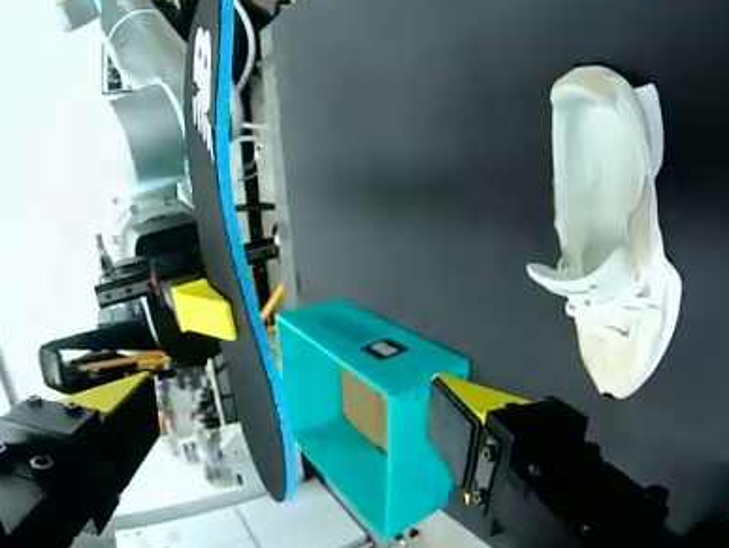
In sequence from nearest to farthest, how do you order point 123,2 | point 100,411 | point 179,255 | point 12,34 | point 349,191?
1. point 100,411
2. point 179,255
3. point 123,2
4. point 349,191
5. point 12,34

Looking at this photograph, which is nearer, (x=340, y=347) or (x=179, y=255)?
(x=179, y=255)

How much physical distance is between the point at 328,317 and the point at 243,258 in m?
0.582

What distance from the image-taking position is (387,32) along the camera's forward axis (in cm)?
53.0

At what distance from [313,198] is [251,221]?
256.1cm

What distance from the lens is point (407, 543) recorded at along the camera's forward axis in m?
2.216

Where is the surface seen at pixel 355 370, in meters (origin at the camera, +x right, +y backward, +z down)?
(-0.010, -0.532, 0.131)

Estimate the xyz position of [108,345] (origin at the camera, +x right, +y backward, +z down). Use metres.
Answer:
(-1.535, -2.049, 0.484)

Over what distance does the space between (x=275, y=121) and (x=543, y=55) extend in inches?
28.64

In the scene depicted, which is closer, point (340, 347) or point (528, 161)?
point (528, 161)

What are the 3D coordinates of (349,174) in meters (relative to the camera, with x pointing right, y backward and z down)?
(-0.025, -0.704, -0.180)

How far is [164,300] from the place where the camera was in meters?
0.246

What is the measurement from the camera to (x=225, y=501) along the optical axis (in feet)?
9.313

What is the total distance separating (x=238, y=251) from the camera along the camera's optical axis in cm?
14.7

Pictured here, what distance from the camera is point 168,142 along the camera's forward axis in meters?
0.352

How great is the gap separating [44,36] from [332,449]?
131.31 inches

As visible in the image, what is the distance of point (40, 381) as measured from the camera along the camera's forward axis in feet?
7.828

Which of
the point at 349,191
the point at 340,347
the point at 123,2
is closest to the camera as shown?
the point at 123,2

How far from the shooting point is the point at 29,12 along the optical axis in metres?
1.725

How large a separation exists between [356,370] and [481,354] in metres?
0.170

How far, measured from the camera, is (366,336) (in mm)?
639

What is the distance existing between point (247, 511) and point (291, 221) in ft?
9.507
